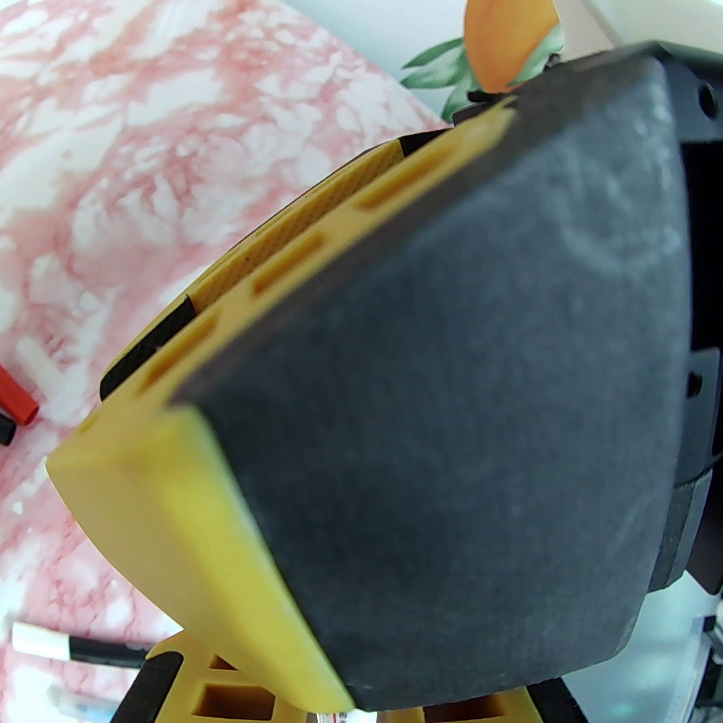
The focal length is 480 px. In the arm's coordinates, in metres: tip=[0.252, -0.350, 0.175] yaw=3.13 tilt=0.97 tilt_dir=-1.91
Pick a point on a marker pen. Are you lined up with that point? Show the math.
Marker pen: pixel (30, 638)
Going straight down, the gripper lands at: (319, 583)
Gap right in the picture ≈ -0.085 m
Gap up in the picture ≈ -0.051 m
Picture right, in the arm's axes = (cos(yaw), sin(yaw)) = (cos(3.13), sin(3.13)) = (-1.000, 0.012)
Picture up, in the arm's axes = (-sin(yaw), cos(yaw)) = (-0.012, -1.000)
Move = gap right * picture right + gap up * picture up = -0.085 * (-1.000, 0.012) + (-0.051) * (-0.012, -1.000) = (0.086, 0.050) m
New position = tip + move = (0.252, -0.350) + (0.086, 0.050) = (0.338, -0.300) m
Length of the move = sqrt(0.086^2 + 0.050^2) = 0.099 m
Lined up (within 0.02 m)? 0.099 >= 0.02, so no
